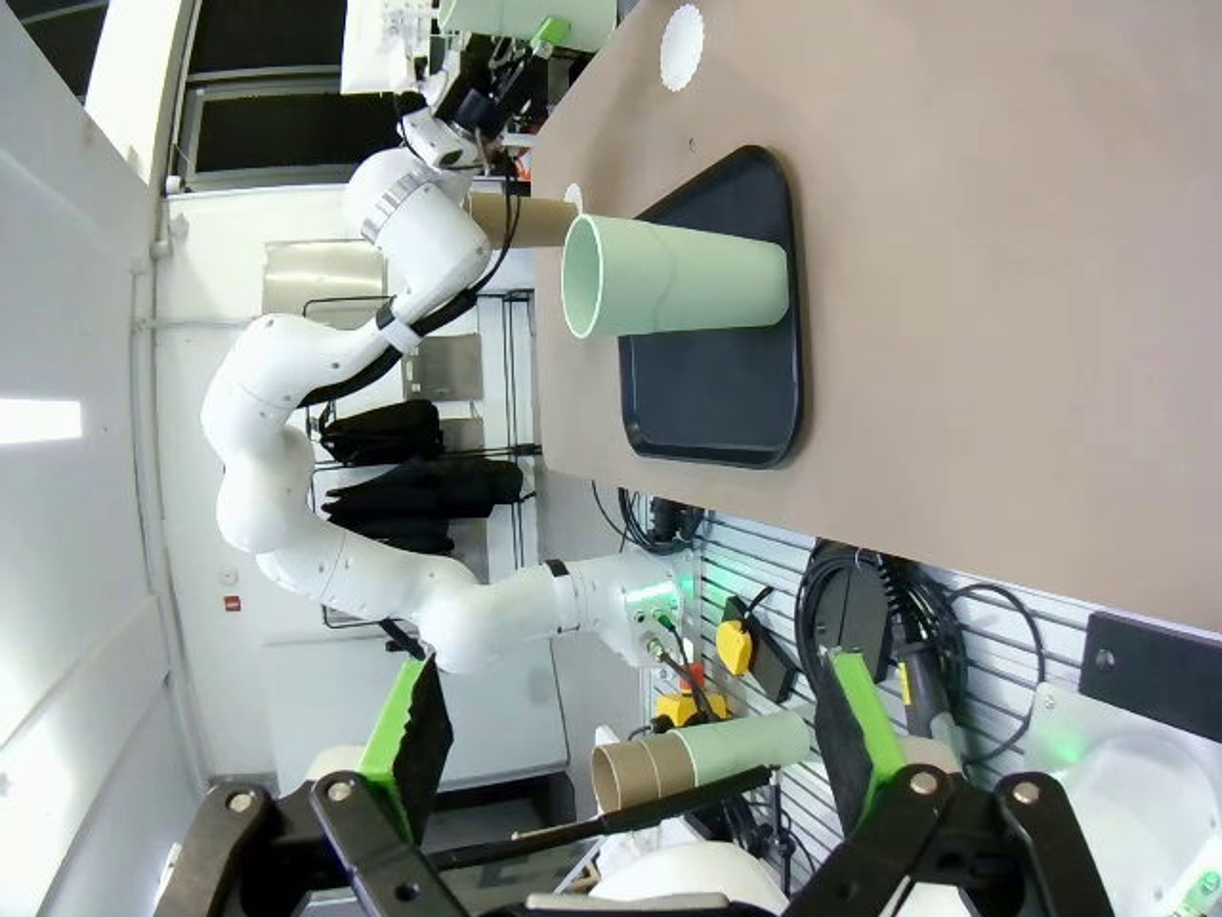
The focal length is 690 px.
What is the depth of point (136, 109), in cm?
306.6
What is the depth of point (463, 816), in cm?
485.7
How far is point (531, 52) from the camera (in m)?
0.554
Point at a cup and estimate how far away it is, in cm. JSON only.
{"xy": [634, 276], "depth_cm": 43.9}
